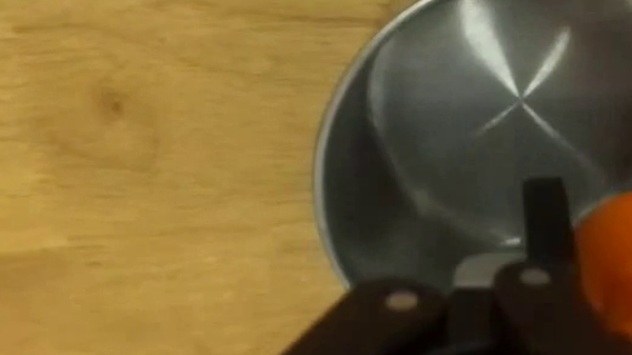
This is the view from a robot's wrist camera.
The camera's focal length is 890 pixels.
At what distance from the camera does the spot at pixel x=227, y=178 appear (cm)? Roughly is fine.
27

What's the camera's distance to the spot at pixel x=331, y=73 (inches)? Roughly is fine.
10

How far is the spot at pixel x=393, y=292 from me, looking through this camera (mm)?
120

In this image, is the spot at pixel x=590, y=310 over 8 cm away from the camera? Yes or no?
Yes

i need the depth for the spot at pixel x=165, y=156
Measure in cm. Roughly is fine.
27

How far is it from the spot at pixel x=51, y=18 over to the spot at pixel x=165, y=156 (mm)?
48

